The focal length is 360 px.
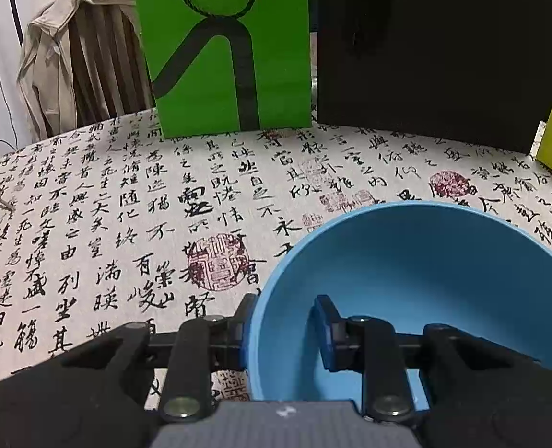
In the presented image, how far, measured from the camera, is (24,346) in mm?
203

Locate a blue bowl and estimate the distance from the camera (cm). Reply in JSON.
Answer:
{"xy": [436, 279], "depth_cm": 18.3}

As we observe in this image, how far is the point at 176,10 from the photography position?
30.5 cm

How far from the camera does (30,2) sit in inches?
41.96

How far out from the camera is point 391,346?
90mm

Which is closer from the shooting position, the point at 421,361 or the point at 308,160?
the point at 421,361

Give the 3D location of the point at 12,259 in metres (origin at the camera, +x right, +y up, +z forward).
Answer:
(-0.249, -0.036, 0.270)

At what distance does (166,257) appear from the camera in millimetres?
265

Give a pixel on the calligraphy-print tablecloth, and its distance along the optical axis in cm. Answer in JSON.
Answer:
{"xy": [100, 231], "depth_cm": 29.2}

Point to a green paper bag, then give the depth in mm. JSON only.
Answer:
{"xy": [220, 15], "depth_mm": 311}

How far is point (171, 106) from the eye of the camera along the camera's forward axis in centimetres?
38.0

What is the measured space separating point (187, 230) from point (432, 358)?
23.1 cm

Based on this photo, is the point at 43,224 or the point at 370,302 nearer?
the point at 370,302

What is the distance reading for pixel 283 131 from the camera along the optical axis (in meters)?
0.395

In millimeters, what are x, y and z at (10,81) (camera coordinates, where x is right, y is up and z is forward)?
(-1278, 666, 1261)

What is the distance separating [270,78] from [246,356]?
32.1 centimetres

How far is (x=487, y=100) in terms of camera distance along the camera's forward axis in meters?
0.320

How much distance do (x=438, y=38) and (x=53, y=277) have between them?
0.416 metres

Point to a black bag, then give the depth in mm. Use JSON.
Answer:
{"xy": [436, 15], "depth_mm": 282}

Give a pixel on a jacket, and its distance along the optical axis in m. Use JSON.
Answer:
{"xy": [76, 49], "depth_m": 0.869}

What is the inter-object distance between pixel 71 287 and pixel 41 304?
3.0cm

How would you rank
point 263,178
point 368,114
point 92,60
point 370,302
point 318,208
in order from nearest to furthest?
point 370,302 < point 318,208 < point 263,178 < point 368,114 < point 92,60
